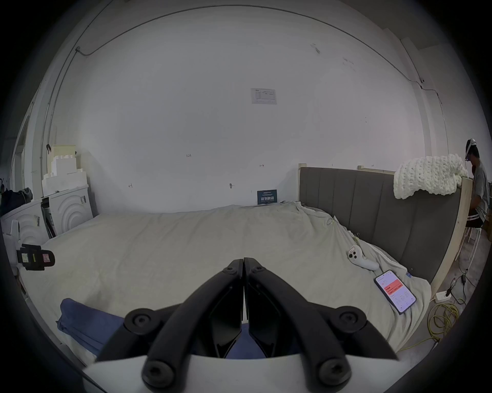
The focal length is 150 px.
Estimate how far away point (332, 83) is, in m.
1.087
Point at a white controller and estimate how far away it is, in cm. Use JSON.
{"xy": [356, 257], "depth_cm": 37.6}
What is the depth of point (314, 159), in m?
1.250
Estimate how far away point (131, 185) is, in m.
1.100
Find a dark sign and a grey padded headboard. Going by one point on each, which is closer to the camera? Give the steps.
Dark sign: pixel (267, 195), depth ~ 126.7 cm
Grey padded headboard: pixel (375, 208), depth ~ 42.1 cm
Compare the depths: 42.1 < 126.7
Closer: grey padded headboard
